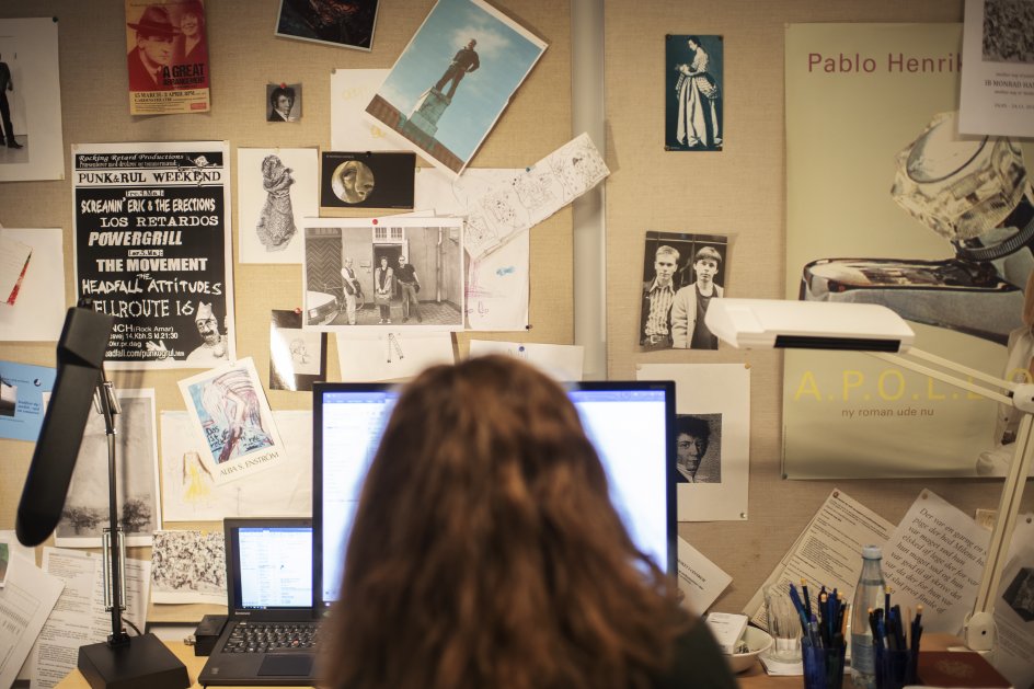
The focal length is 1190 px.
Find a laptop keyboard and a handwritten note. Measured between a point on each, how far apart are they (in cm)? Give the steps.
Laptop keyboard: at (271, 636), depth ≈ 182.7 cm
Handwritten note: at (935, 562), depth ≈ 196.2 cm
Offset across the image ≈ 107.1 cm
Depth offset = 196.2 − 182.7 = 13.5 cm
Distance = √(offset across the image² + depth offset²) = √(107.1² + 13.5²) = 107.9 cm
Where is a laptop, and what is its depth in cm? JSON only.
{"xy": [265, 606], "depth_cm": 187.3}
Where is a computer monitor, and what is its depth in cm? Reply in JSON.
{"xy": [605, 424], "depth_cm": 178.7}
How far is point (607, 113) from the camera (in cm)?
193.8
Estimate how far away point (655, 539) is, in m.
1.796
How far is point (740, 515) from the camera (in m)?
1.965
